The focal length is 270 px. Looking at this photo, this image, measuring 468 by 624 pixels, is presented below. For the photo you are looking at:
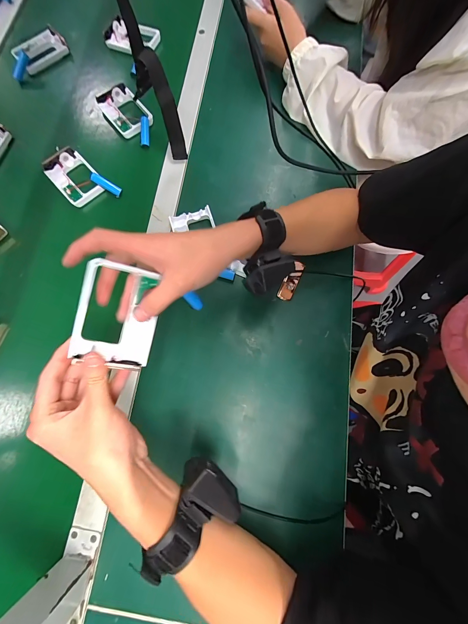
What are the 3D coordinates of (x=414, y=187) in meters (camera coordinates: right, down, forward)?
(0.188, -0.129, 0.279)

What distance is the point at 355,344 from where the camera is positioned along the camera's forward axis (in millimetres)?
457

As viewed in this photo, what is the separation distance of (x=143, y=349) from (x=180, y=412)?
0.144m

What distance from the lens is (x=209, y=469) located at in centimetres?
24.3

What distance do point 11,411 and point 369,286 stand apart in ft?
3.849

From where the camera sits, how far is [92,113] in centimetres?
52.6

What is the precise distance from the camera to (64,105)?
0.553m

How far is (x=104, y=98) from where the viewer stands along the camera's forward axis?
20.24 inches

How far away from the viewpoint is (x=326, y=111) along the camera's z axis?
0.453 metres

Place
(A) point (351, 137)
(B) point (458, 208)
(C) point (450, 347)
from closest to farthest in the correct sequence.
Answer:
(C) point (450, 347), (B) point (458, 208), (A) point (351, 137)

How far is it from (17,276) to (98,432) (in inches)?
14.12

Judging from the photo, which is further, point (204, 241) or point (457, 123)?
point (457, 123)

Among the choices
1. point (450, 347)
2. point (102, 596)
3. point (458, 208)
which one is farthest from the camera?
point (102, 596)

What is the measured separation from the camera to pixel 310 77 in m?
0.453

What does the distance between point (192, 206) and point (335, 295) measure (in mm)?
288

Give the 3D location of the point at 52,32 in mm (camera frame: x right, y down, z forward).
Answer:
(-385, -593, 570)

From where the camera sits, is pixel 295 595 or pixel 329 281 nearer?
pixel 295 595

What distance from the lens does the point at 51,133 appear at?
524mm

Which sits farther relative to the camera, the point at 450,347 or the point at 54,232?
the point at 54,232

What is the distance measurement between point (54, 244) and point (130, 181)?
17.2cm

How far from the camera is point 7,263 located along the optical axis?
1.440ft

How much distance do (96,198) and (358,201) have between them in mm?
422

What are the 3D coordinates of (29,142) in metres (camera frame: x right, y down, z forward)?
(-0.398, -0.329, 0.521)
